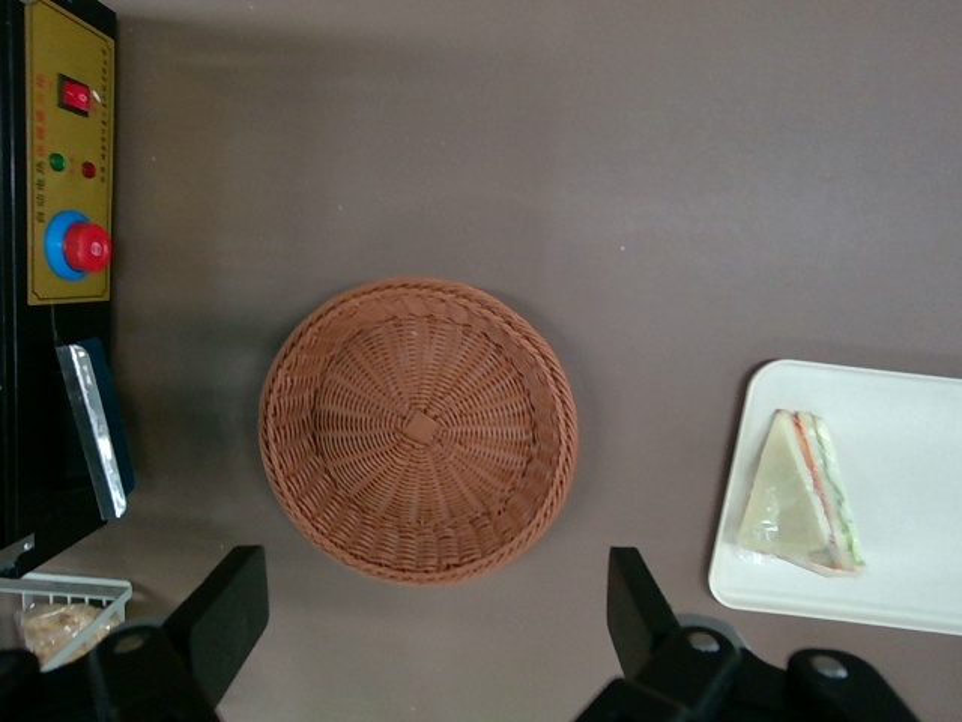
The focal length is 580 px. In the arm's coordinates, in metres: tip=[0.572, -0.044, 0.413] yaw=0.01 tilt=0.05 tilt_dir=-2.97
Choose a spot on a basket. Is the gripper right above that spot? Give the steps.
Basket: pixel (418, 424)
Going straight down, the gripper lands at: (491, 351)
Gap right in the image ~ -0.072 m
Gap up in the image ~ -0.072 m
Image right, in the arm's axes = (cos(yaw), sin(yaw)) = (cos(0.01), sin(0.01)) = (1.000, 0.010)
Image up, in the arm's axes = (-sin(yaw), cos(yaw)) = (-0.010, 1.000)
Move = gap right * image right + gap up * image up = -0.072 * (1.000, 0.010) + (-0.072) * (-0.010, 1.000) = (-0.071, -0.073) m
Target = tip + move = (0.572, -0.044) + (-0.071, -0.073) = (0.501, -0.117) m
Distance to move = sqrt((-0.071)**2 + (-0.073)**2) = 0.102 m
Lined up (within 0.02 m)? 0.102 >= 0.02, so no
